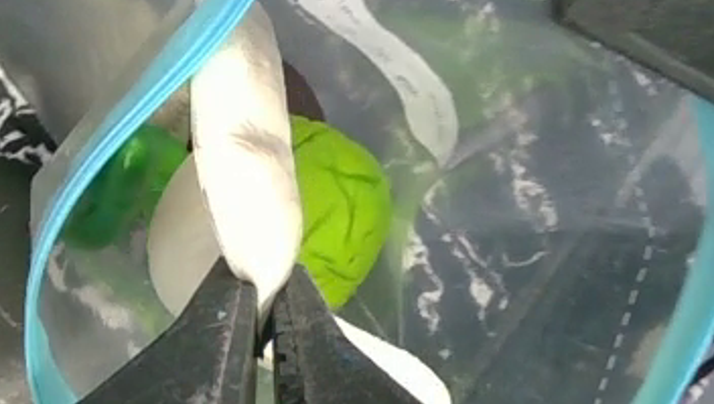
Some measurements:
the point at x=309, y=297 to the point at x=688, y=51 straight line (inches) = 3.5
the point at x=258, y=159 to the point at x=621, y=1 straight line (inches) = 2.8
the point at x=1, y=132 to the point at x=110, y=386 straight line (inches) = 11.6
